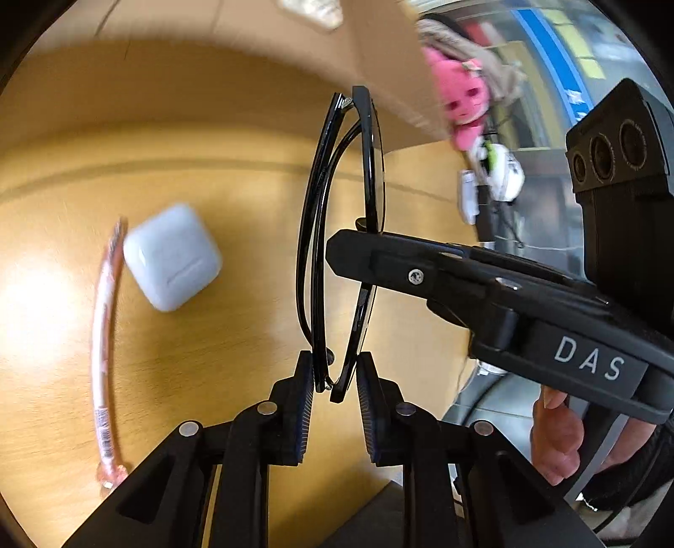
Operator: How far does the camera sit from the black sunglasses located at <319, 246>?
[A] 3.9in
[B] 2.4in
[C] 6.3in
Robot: [A] 3.9in
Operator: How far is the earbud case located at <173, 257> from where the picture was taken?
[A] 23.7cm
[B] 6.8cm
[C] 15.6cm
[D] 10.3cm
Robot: [D] 10.3cm
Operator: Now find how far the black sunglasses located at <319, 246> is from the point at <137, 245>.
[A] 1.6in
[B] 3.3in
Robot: [B] 3.3in
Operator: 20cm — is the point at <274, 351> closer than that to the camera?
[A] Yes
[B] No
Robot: [A] Yes
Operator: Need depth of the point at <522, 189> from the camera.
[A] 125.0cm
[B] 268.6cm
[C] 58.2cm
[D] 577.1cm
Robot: [C] 58.2cm
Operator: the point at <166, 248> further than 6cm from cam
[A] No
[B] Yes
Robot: [B] Yes
